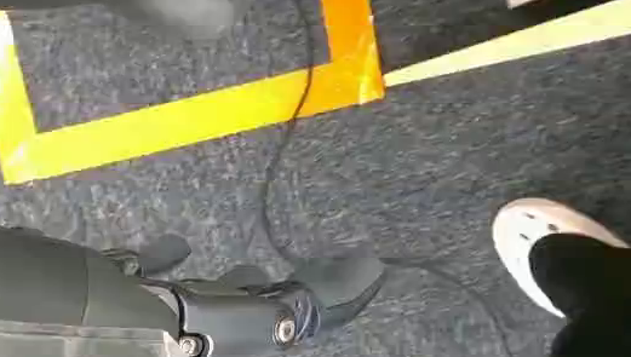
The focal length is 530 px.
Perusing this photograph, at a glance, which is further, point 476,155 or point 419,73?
point 476,155

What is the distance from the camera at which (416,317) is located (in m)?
0.78

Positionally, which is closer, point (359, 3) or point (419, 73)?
point (419, 73)

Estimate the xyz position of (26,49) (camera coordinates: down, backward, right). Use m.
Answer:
(-0.180, -0.672, -0.402)

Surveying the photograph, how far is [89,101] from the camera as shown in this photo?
692 mm

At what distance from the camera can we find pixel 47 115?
27.09 inches

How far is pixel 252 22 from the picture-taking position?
2.295 feet

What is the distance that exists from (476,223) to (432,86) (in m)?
0.20

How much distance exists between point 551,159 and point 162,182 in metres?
0.54

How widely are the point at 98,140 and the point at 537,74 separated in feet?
2.01

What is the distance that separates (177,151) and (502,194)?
0.46 metres

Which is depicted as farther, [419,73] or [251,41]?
[251,41]

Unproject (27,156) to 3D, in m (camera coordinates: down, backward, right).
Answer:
(-0.030, -0.693, -0.407)

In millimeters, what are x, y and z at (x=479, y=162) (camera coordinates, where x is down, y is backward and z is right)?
(-23, -762, 223)

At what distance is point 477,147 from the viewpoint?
0.76 m

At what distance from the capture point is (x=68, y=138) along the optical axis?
696 millimetres

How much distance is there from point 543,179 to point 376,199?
0.767 feet

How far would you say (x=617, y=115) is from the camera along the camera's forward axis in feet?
2.54

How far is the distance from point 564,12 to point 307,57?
1.165 feet

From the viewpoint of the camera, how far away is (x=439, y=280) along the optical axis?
2.558ft

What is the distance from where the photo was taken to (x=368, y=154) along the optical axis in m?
0.74
